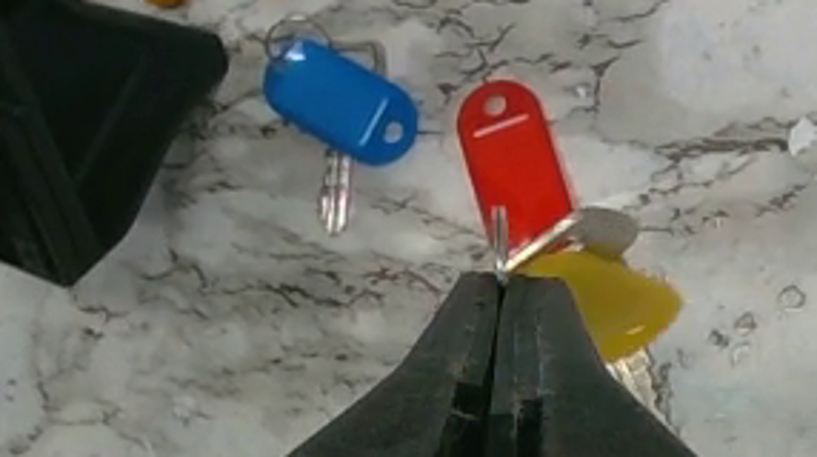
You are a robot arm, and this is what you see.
If the red-tagged key at (507, 138) and the glossy blue-tagged key at (347, 107) exchange spots in this image, where does the red-tagged key at (507, 138) sit relative to the glossy blue-tagged key at (347, 107), left or right?
Left.
Is it untrue that the red-tagged key at (507, 138) is not left of the glossy blue-tagged key at (347, 107)?
No.
